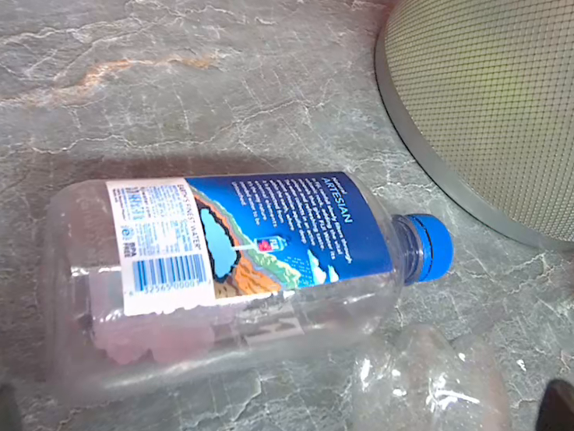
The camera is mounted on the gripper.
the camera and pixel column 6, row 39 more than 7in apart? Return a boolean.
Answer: true
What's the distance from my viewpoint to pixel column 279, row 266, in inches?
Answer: 7.6in
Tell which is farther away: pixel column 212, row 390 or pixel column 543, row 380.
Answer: pixel column 543, row 380
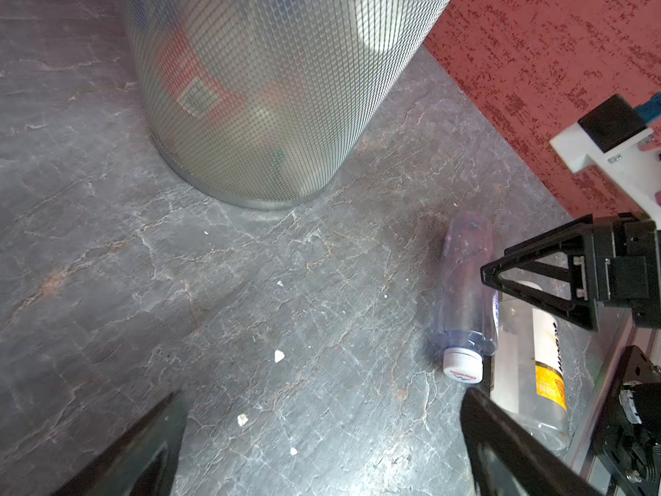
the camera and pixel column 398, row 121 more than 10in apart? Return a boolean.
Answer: true
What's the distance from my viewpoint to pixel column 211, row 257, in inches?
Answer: 9.6in
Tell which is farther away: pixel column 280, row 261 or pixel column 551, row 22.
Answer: pixel column 551, row 22
